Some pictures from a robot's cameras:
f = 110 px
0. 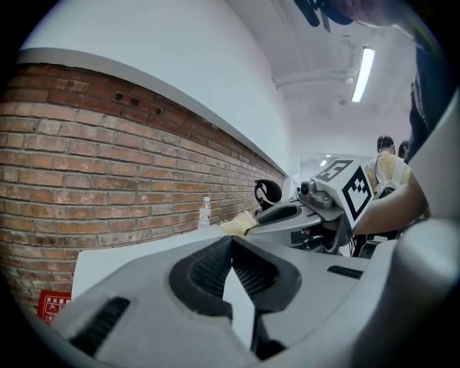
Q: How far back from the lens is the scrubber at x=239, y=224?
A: I'd estimate 14.8 cm.
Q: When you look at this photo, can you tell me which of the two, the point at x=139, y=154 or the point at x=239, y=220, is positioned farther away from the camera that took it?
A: Looks like the point at x=139, y=154.
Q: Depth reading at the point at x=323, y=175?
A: Roughly 14.0 cm.
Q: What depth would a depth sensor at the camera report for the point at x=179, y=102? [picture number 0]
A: Depth: 41.5 cm.
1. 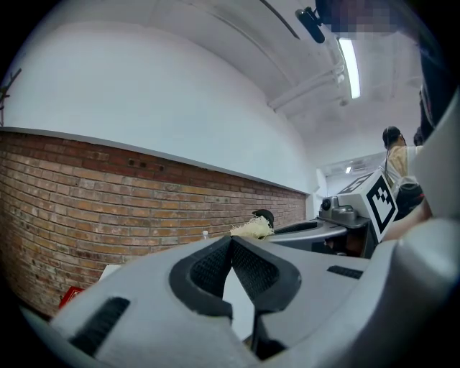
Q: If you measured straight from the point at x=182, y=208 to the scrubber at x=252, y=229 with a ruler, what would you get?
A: Best guess: 68.4 cm.
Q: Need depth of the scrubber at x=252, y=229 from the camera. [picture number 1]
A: 12.5 cm.
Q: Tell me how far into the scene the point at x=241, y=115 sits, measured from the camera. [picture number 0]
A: Looks like 69.8 cm.
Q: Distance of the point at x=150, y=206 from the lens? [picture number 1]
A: 57.5 cm, roughly.
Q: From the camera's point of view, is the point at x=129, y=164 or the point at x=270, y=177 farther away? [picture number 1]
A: The point at x=270, y=177 is further away.
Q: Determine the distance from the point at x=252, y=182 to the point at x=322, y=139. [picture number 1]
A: Close to 249.8 cm.
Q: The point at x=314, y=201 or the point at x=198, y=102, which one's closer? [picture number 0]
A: The point at x=314, y=201, it seems.
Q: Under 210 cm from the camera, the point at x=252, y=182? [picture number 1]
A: yes
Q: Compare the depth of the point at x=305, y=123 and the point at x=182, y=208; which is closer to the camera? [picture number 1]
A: That's the point at x=182, y=208.
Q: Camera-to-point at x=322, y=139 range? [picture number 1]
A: Roughly 212.2 cm from the viewpoint.
